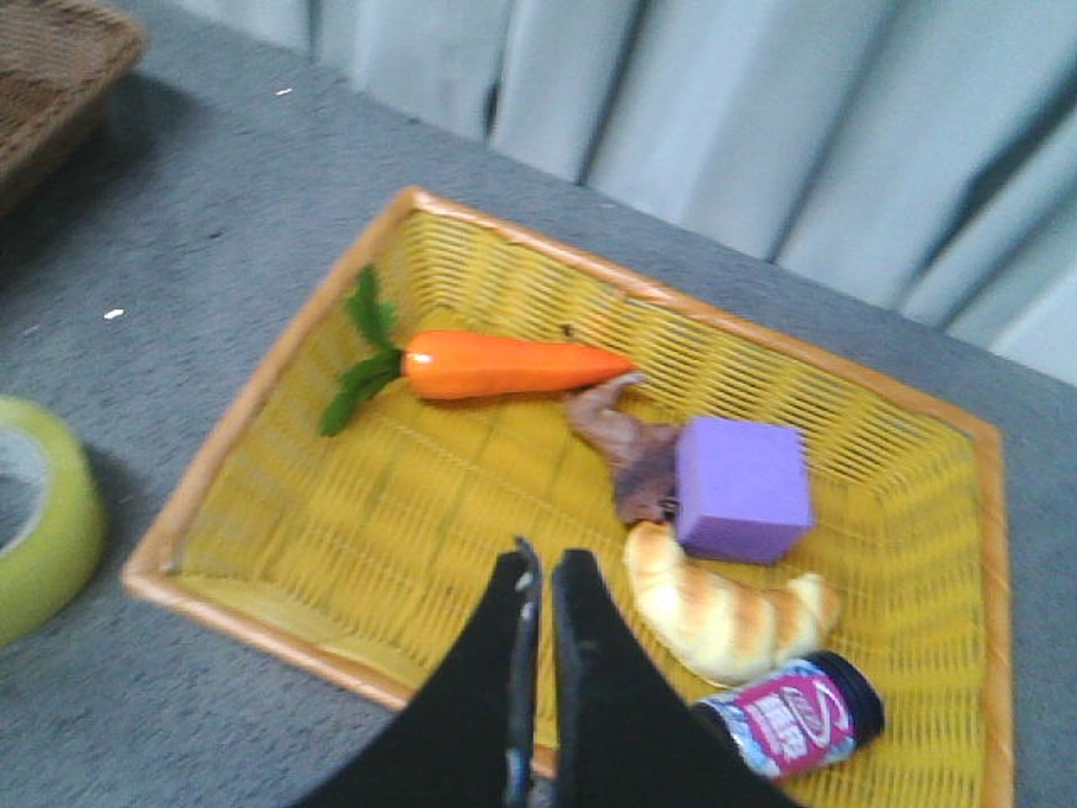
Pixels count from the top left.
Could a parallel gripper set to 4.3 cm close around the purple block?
No.
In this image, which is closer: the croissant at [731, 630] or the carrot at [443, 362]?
The croissant.
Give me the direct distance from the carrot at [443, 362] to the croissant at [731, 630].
It's about 21.1 cm.
